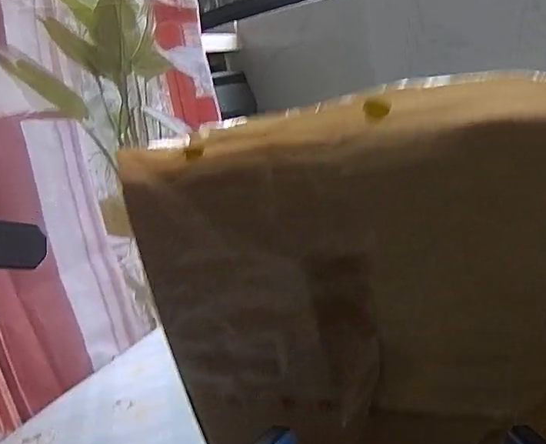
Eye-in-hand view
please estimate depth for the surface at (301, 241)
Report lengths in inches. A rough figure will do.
9

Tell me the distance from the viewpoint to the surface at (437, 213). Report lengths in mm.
202

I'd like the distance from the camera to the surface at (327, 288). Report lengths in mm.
237

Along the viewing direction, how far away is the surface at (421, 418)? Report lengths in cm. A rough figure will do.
23

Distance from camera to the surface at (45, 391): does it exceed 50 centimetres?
Yes

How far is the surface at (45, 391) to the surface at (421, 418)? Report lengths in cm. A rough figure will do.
53

